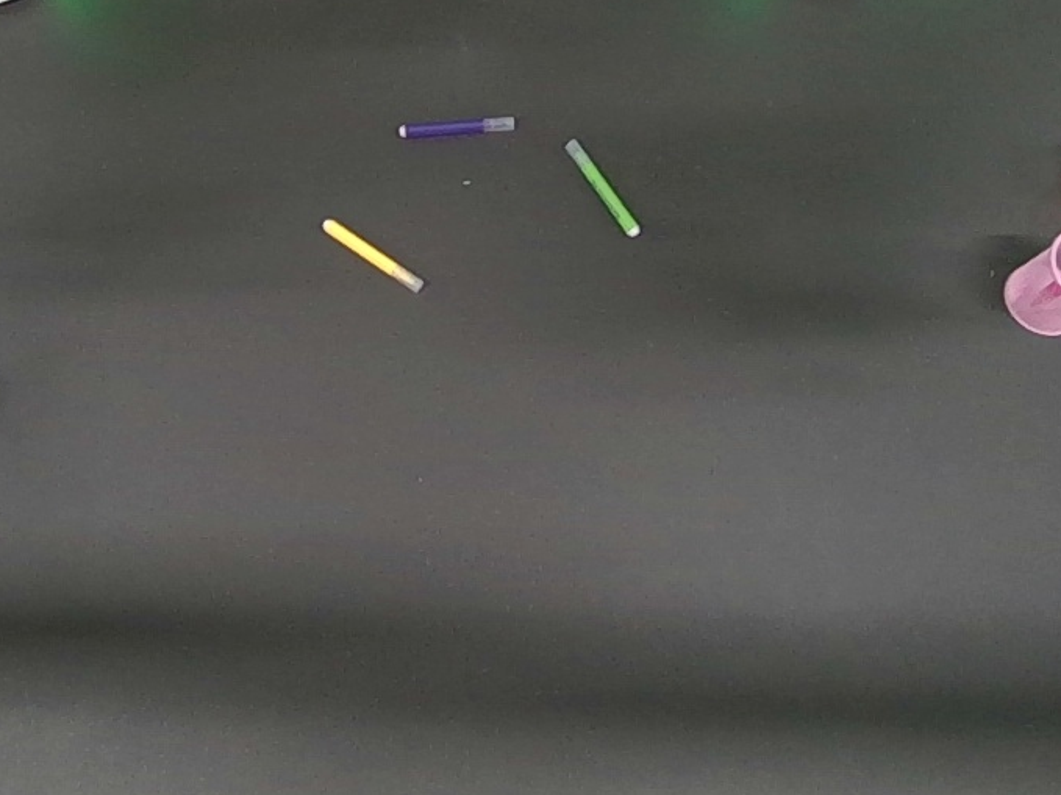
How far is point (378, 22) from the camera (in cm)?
122.2
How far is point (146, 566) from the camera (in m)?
1.02
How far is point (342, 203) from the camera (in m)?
1.15
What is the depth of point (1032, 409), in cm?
103.6
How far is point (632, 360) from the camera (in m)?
1.07
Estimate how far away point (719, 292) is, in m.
1.09
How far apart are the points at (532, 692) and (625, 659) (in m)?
0.10
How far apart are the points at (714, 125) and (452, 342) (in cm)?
39.8
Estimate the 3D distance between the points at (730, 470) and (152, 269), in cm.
65.0
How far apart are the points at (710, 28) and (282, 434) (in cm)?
69.2
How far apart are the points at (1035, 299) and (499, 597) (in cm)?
63.4
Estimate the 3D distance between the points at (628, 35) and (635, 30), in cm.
1.1
